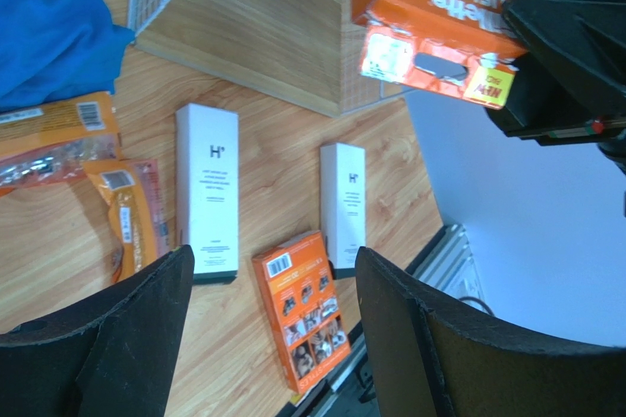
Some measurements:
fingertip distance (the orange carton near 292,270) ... 31 cm
